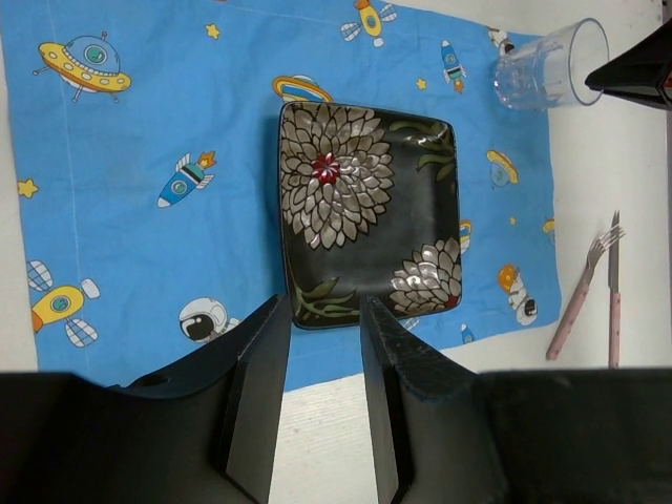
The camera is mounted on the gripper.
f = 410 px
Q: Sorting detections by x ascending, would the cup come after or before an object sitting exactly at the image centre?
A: After.
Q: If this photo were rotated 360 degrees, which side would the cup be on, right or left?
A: Right.
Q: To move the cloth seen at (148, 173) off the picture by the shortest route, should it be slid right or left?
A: Left.
